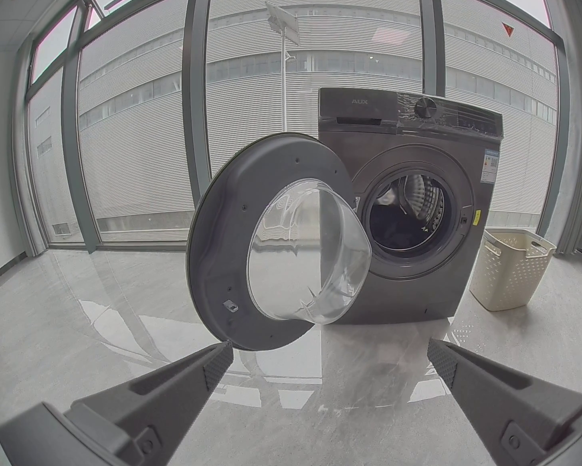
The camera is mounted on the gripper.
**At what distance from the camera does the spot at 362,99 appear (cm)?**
Its depth is about 46.8 centimetres.

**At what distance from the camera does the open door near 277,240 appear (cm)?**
Its depth is about 34.4 centimetres.

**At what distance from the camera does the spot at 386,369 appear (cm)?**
Its depth is about 56.7 centimetres.

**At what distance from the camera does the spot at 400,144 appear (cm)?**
Its depth is about 49.6 centimetres.

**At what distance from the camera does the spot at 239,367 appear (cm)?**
Its depth is about 65.0 centimetres.

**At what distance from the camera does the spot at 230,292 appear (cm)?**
Its depth is about 30.7 centimetres.

